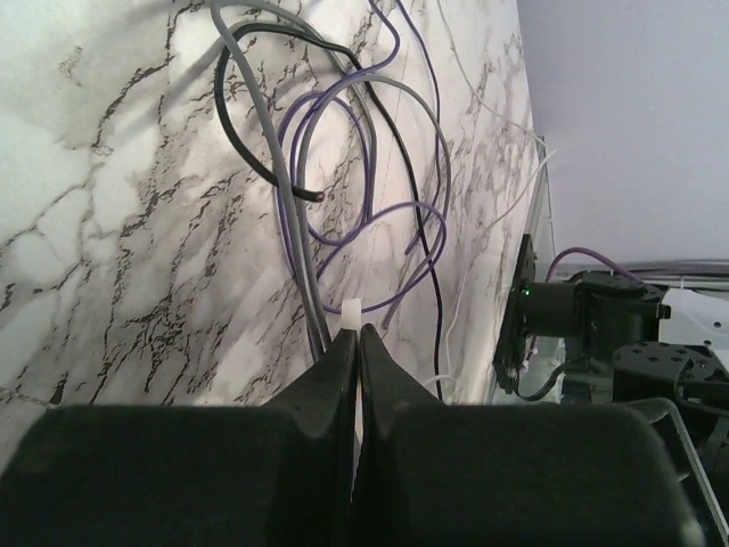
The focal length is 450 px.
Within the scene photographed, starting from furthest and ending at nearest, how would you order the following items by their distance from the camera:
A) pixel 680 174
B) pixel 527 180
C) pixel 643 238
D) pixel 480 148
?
pixel 643 238
pixel 680 174
pixel 527 180
pixel 480 148

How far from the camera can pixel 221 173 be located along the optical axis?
0.140 m

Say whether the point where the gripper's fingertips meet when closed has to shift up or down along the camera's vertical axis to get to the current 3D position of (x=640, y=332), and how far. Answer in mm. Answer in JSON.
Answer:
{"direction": "down", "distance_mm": 36}

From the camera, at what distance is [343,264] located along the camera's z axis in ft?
0.662

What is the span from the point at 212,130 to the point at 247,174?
0.019 meters

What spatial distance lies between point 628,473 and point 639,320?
0.457m

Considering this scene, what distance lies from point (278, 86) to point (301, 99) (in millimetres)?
14

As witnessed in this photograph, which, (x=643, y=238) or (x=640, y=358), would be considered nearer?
(x=640, y=358)

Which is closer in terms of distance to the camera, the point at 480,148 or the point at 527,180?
the point at 480,148

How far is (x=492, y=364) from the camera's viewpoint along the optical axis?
17.02 inches

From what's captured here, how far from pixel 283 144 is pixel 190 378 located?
0.089 m

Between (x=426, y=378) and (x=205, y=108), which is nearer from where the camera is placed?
(x=205, y=108)

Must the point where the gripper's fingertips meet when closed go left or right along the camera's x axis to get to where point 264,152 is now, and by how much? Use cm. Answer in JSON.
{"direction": "left", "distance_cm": 2.9}

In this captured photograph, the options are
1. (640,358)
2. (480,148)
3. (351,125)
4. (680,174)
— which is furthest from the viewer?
(680,174)

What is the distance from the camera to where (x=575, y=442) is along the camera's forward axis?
0.032 metres

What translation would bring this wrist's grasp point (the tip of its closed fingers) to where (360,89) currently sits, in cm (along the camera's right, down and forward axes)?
(0.5, -10.7, 6.3)

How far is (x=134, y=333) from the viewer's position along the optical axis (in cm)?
11.6

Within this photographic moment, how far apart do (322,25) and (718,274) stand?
2.741 feet

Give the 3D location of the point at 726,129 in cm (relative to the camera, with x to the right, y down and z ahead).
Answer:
(48.6, -19.5, 59.2)

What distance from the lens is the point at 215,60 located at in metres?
0.137

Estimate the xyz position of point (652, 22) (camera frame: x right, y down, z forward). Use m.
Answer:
(0.351, -0.308, 0.538)

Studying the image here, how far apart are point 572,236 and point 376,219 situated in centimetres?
69.1

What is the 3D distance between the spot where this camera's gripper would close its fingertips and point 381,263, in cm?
8.7

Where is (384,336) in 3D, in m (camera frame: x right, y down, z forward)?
(0.011, 0.033, 0.237)

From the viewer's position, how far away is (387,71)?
23.7 centimetres

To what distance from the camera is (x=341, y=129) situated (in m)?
0.199

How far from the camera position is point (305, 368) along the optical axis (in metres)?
0.179
